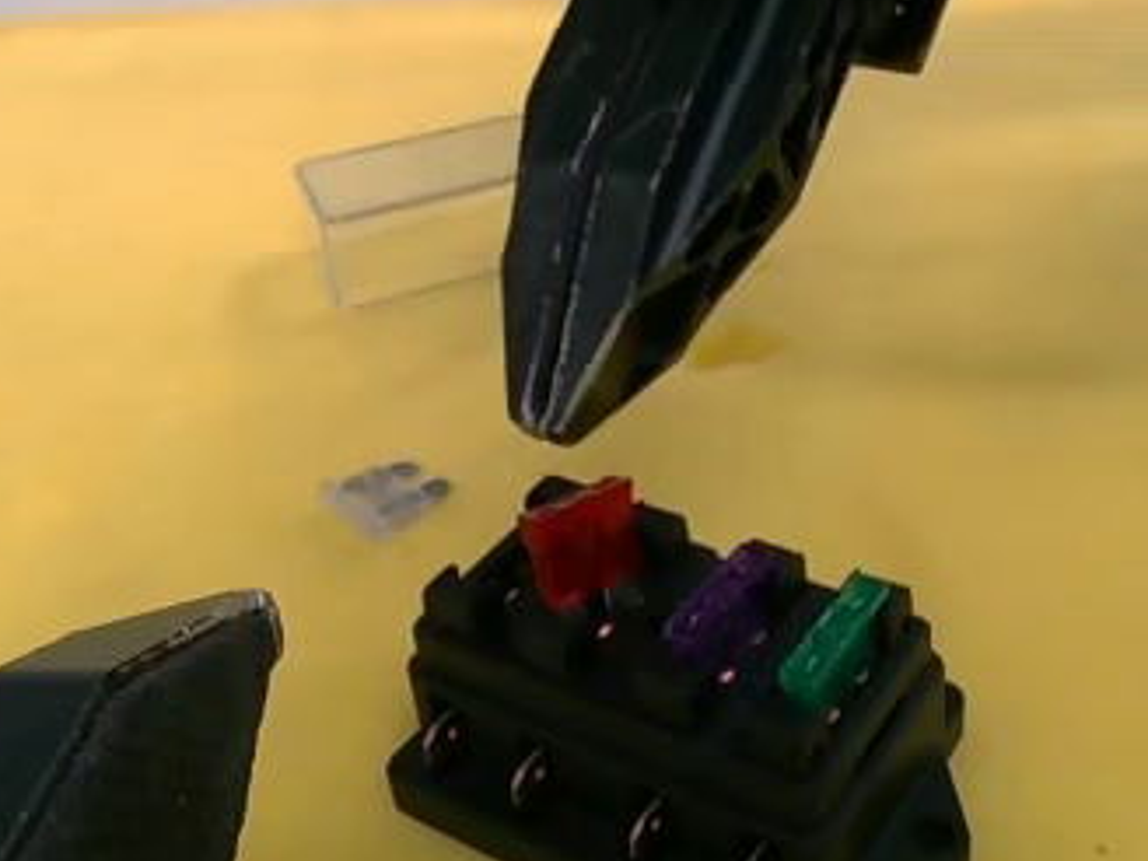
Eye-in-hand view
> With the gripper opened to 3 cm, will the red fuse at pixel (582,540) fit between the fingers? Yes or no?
yes
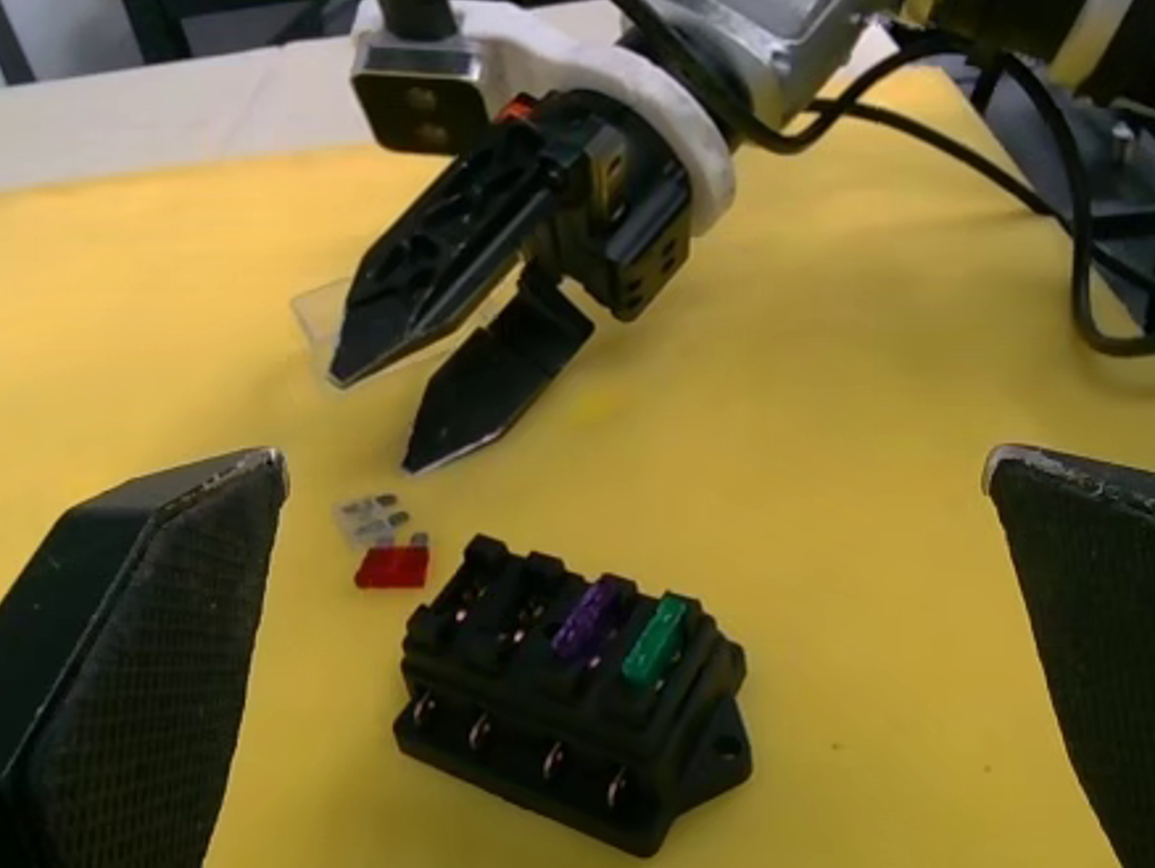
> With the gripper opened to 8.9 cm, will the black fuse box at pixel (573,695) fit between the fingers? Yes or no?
yes
